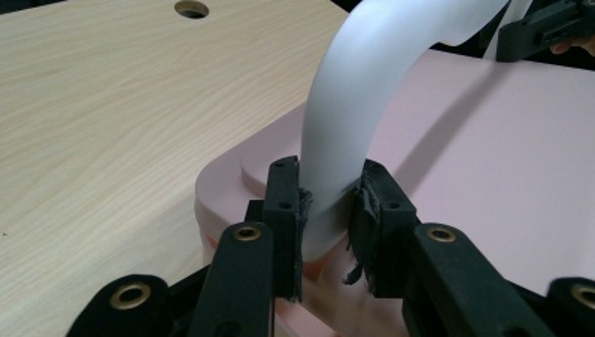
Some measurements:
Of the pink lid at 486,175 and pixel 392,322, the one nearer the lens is pixel 392,322.
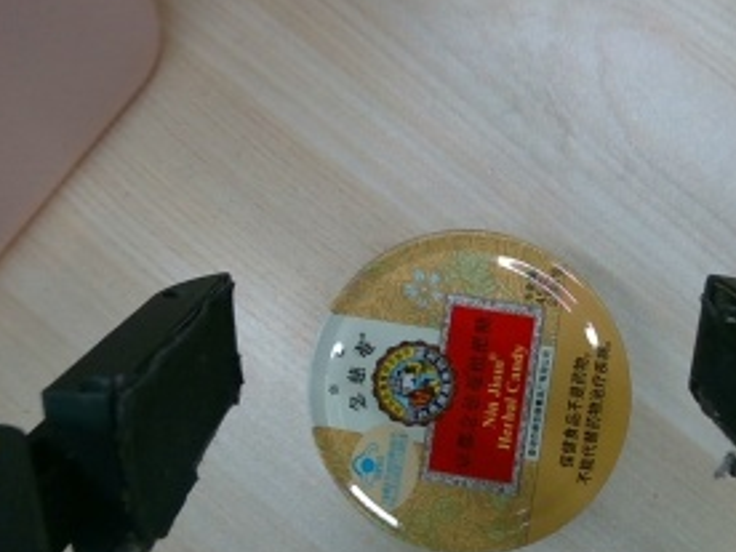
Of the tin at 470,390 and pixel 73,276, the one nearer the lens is the tin at 470,390.
